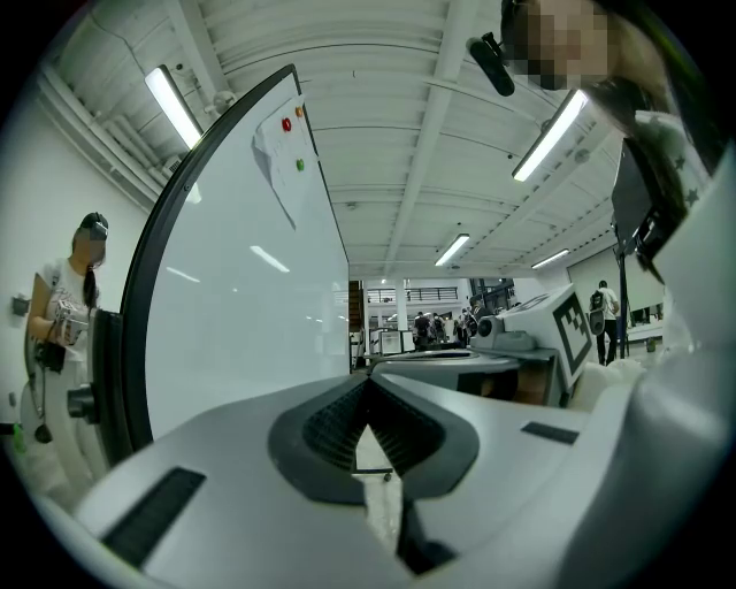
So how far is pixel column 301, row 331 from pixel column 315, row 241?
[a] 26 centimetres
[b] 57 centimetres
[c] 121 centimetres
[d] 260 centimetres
a
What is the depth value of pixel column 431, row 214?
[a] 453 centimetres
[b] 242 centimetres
b
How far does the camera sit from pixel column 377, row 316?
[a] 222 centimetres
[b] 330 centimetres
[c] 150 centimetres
b
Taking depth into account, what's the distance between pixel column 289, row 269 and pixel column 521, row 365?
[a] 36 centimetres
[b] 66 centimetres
a
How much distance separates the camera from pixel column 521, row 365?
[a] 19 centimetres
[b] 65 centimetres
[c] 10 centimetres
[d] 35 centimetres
c
